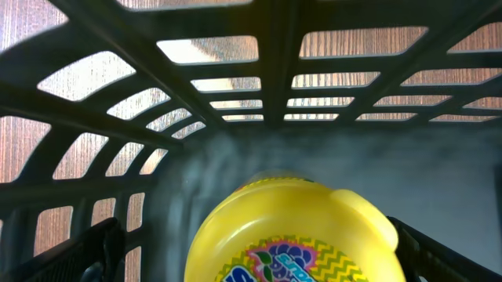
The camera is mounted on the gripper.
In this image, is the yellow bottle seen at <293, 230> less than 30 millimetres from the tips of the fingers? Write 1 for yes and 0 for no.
0
